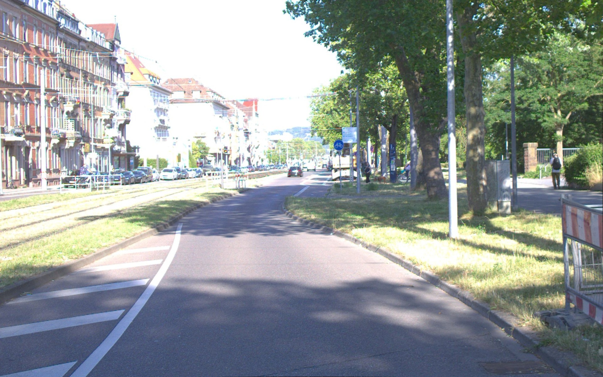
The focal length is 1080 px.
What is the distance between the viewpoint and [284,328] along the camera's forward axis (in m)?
10.8

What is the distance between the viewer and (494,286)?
41.8 feet

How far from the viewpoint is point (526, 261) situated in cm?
1502

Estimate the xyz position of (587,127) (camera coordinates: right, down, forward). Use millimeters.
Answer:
(19905, -3916, 74281)

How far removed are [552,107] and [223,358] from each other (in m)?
70.2

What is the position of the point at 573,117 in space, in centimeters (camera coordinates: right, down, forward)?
(1899, -465, 7444)

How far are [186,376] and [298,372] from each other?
91cm

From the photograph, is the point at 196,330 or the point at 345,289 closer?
the point at 196,330

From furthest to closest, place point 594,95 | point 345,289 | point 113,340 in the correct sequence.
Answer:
1. point 594,95
2. point 345,289
3. point 113,340

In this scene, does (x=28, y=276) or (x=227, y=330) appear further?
(x=28, y=276)

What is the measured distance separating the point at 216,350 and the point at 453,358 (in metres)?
2.09

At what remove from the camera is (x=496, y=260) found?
15849mm

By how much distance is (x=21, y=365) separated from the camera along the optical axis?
28.6ft

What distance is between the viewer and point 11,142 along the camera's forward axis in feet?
248

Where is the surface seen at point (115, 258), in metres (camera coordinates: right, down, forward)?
(-3.37, 1.34, 19.75)

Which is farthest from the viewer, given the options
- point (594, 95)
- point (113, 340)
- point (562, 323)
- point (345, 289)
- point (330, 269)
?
point (594, 95)

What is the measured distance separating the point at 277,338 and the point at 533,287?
3.35m

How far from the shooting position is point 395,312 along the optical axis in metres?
12.0

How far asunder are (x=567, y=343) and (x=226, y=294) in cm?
619

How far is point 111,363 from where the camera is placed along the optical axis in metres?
8.79

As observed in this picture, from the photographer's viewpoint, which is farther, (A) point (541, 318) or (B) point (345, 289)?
(B) point (345, 289)

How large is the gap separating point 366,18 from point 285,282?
79.8 feet

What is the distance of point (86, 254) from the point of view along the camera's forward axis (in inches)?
753
